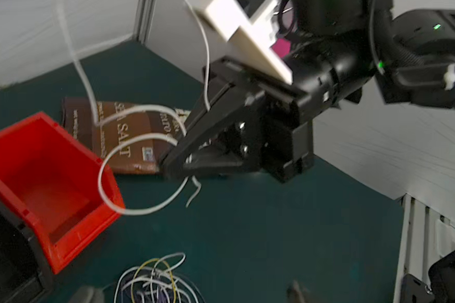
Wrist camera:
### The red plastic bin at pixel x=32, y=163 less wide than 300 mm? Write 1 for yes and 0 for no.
1

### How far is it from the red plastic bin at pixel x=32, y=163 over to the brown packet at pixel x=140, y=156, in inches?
Looks like 6.4 in.

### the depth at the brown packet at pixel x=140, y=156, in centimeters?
Estimated at 57.4 cm.

